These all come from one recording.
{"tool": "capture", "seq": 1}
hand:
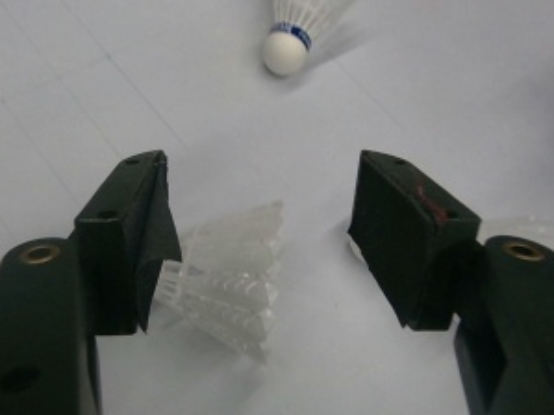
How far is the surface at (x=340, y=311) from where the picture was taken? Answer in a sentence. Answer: That's 7.6 inches.
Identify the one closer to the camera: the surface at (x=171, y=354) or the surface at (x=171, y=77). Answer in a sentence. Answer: It's the surface at (x=171, y=354).
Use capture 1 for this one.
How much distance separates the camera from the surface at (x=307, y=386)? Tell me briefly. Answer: Roughly 6.9 inches from the viewpoint.
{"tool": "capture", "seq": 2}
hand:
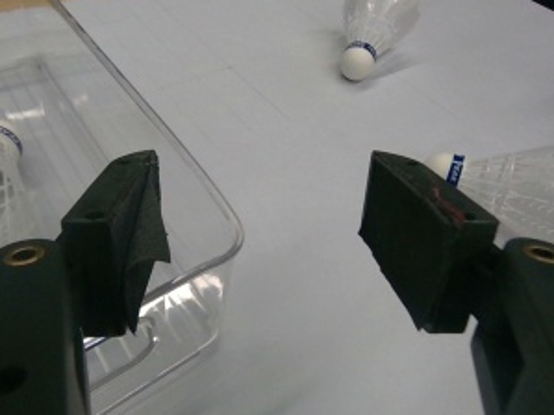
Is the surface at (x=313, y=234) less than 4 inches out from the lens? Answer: nope
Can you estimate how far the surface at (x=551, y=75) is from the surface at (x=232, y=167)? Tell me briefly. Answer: About 13.1 inches apart.
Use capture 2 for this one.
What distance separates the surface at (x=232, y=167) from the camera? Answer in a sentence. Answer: It's roughly 9.7 inches from the lens.
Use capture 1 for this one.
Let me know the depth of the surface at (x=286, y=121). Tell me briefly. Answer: About 9.2 inches from the camera.
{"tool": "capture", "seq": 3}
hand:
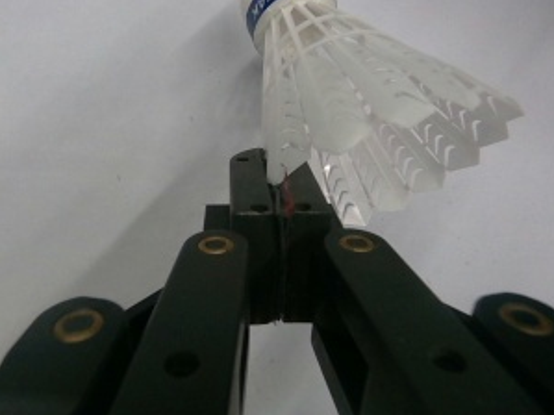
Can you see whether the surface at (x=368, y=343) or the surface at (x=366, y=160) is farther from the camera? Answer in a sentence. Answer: The surface at (x=366, y=160) is deeper.
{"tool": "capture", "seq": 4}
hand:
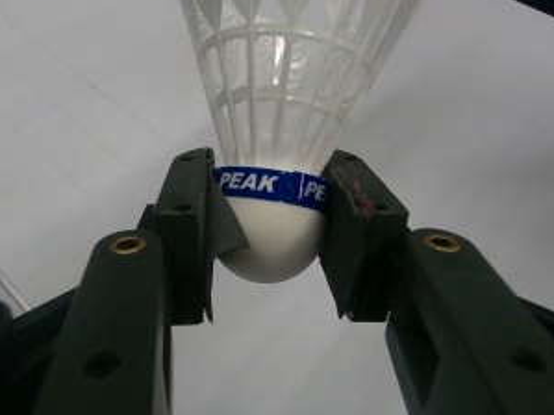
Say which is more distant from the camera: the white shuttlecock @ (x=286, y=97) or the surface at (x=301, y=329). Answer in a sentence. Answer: The surface at (x=301, y=329) is more distant.
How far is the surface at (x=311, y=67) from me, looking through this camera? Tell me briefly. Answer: 3.5 inches.
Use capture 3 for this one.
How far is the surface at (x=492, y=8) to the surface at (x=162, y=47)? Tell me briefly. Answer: About 5.6 inches apart.
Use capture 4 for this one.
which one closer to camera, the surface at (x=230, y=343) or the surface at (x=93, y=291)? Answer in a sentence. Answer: That's the surface at (x=93, y=291).
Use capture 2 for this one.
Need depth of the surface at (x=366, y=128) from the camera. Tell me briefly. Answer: 11.6 inches, roughly.
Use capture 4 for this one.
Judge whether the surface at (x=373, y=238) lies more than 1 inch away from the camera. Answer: yep
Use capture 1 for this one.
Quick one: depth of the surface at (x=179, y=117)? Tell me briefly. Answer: Roughly 8.4 inches.
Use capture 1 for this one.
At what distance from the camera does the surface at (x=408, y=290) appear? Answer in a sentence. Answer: Its depth is about 3.5 inches.
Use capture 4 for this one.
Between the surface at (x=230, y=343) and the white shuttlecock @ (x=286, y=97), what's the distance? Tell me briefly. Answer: approx 5.5 inches
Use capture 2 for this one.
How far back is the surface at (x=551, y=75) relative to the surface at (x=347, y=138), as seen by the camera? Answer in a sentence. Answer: My estimate is 4.3 inches.
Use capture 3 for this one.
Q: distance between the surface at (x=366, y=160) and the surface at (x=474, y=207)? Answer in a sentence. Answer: It comes to 2.4 inches.
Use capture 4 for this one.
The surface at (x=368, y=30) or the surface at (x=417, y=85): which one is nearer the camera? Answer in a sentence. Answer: The surface at (x=368, y=30) is nearer the lens.
